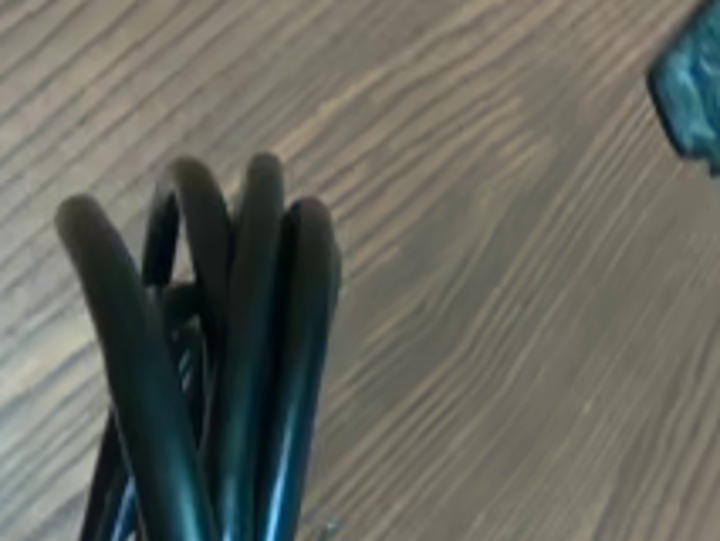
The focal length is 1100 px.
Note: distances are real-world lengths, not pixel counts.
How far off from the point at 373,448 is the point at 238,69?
13.5 centimetres

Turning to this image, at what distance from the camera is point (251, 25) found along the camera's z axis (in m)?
0.38

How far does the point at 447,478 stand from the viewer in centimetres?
35.6

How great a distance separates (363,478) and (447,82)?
164 millimetres

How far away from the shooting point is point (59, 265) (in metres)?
0.31

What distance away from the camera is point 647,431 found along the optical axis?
409 millimetres

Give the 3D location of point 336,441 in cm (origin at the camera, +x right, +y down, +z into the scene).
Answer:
(-0.8, 5.2, 33.8)

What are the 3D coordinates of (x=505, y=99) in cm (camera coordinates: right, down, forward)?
(5.5, -6.7, 43.7)

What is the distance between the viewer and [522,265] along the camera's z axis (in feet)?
1.34

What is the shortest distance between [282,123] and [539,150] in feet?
0.38

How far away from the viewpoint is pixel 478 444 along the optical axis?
36.7 cm

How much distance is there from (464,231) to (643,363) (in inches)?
3.39

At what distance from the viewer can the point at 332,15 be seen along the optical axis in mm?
406

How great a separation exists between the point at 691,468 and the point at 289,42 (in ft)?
0.69

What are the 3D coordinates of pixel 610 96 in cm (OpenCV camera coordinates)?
(10.3, -7.3, 47.2)

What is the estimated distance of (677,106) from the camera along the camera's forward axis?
0.529 feet

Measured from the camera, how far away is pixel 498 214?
0.41 metres
